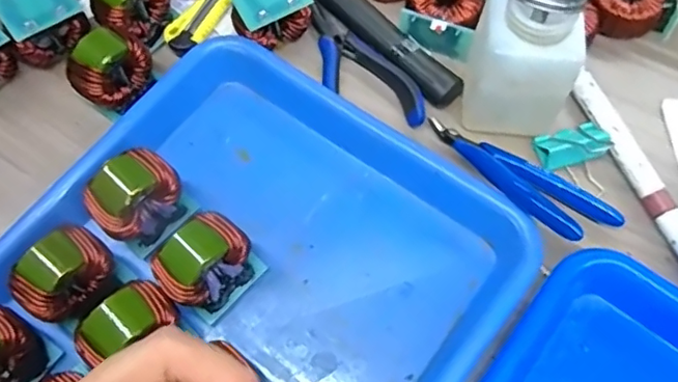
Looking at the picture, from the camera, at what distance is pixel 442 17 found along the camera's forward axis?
389 mm

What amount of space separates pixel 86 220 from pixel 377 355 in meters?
0.19

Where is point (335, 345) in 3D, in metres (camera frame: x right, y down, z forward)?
(-0.002, 0.085, 0.324)

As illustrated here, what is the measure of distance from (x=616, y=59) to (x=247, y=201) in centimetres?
26.8

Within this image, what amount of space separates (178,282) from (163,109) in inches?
4.87

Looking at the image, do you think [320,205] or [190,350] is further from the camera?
[320,205]

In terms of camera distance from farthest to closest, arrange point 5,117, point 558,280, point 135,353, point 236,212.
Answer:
point 5,117
point 236,212
point 558,280
point 135,353

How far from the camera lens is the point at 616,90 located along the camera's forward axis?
390 millimetres

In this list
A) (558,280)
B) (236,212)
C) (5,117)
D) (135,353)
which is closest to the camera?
(135,353)

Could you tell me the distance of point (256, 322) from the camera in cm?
33.2

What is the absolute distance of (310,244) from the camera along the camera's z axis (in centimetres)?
35.3

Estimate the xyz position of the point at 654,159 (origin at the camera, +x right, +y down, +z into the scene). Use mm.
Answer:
(199, -20, 370)

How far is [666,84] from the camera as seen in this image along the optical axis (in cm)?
39.8

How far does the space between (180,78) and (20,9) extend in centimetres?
11.3

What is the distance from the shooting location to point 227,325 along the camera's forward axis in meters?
0.33

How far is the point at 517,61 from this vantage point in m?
0.31

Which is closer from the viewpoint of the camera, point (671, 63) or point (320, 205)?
point (320, 205)

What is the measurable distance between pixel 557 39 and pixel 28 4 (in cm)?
32.4

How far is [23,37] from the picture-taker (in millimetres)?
369

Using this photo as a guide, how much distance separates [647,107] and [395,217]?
7.37 inches

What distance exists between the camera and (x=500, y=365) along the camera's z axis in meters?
0.29

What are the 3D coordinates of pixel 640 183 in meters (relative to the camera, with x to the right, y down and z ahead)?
(0.180, -0.005, 0.351)
